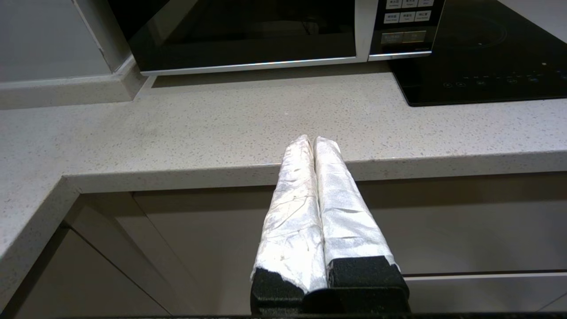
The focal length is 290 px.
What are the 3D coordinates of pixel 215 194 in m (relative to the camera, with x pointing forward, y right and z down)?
(0.410, -0.099, 0.045)

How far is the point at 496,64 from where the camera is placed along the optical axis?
462mm

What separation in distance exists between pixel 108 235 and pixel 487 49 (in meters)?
0.72

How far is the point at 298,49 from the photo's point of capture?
1.521ft

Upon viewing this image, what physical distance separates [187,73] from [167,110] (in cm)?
8.1

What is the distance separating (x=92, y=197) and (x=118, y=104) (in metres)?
0.17

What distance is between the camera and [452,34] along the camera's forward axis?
1.796 feet

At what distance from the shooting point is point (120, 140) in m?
0.42

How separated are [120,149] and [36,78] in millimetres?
264

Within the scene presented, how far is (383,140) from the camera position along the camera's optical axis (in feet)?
1.22

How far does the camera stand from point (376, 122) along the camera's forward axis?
0.40 m

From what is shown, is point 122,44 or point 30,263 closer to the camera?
point 30,263

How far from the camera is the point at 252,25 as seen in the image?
0.44 metres

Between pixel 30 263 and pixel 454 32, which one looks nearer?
pixel 30 263

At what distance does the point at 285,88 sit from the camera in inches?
18.68

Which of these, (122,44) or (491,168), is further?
(122,44)

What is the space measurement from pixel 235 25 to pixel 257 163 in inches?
9.14

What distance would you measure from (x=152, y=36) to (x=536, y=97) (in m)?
0.58

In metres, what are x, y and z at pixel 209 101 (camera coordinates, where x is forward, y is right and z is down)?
(0.471, -0.123, -0.101)

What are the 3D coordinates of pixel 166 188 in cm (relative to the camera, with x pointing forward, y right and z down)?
(39.3, -16.1, 3.5)

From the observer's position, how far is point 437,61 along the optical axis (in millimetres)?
487
